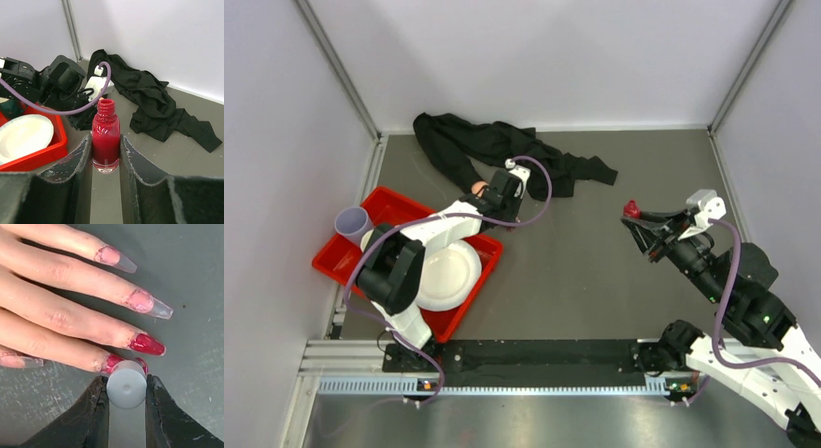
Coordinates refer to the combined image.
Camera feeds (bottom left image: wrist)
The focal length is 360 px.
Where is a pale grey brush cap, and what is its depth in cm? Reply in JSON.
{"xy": [126, 383], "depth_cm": 12.3}
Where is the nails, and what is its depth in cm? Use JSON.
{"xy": [146, 344], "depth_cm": 19.3}
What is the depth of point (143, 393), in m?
0.123
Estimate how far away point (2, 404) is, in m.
0.219
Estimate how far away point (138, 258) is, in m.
0.194
